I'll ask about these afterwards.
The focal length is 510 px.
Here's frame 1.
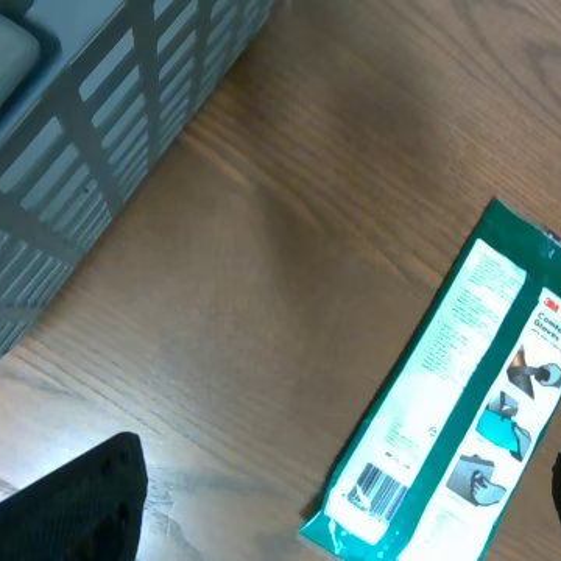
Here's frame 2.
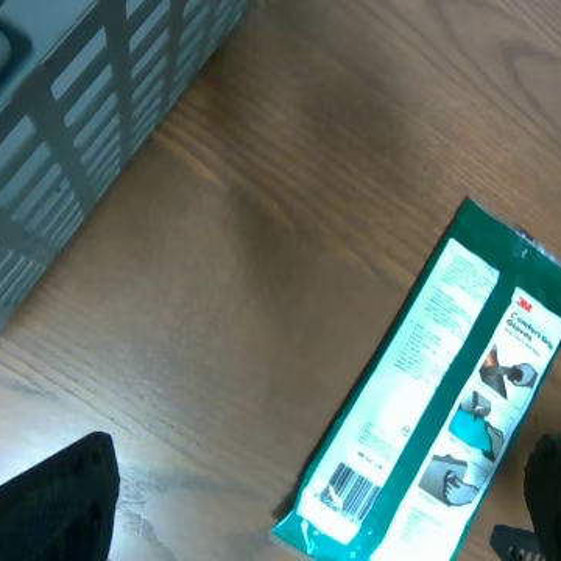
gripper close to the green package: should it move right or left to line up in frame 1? right
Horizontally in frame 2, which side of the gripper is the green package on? right
